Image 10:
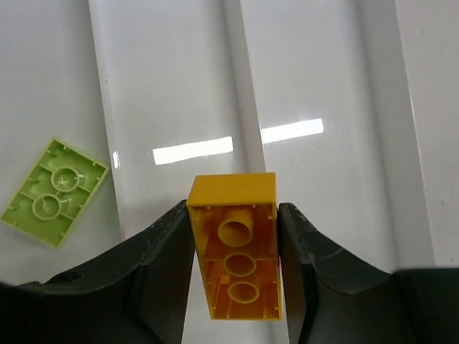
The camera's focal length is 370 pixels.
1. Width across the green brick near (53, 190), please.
0.030 m.
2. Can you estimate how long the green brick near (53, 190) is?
0.046 m.
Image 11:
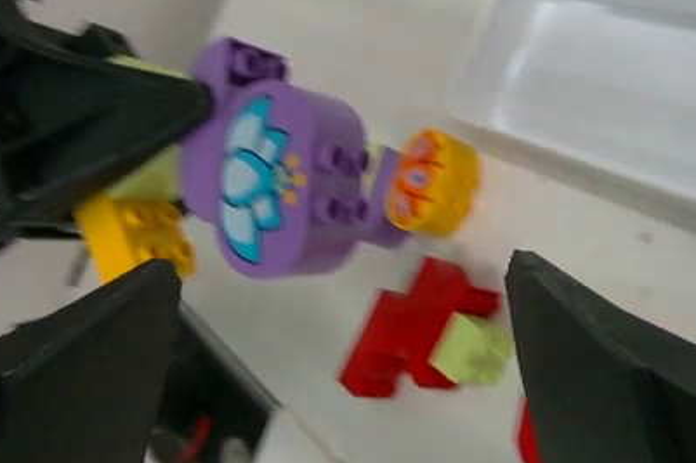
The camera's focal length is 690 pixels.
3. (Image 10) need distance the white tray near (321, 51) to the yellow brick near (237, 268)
0.172 m.
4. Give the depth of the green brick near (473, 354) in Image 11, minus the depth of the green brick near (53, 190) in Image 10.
0.172 m.
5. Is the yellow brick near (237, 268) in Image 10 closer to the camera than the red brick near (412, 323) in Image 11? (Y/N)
Y.
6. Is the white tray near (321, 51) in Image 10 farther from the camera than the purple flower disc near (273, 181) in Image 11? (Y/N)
Y.
